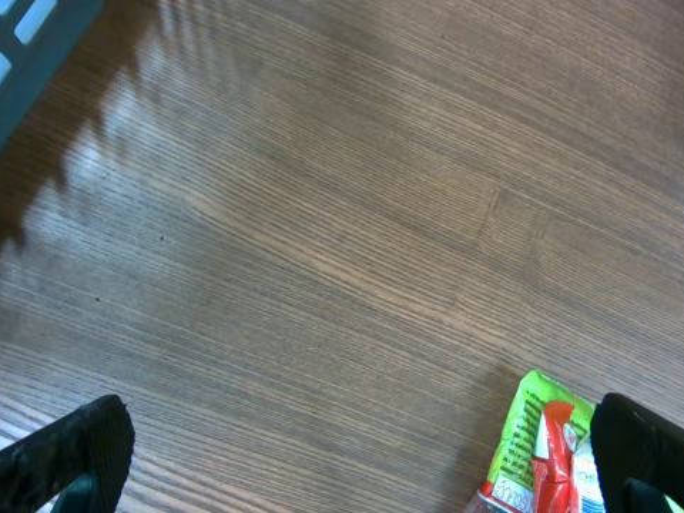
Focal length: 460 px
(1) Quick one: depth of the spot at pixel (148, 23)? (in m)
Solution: It's roughly 0.269 m from the lens.
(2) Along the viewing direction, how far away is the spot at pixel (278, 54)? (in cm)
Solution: Around 27.7 cm.
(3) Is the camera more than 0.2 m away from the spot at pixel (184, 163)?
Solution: yes
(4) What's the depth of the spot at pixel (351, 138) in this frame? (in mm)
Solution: 276 mm.
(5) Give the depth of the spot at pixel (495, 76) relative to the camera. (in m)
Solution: The spot at pixel (495, 76) sits about 0.295 m away.
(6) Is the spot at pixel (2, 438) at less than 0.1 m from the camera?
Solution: no
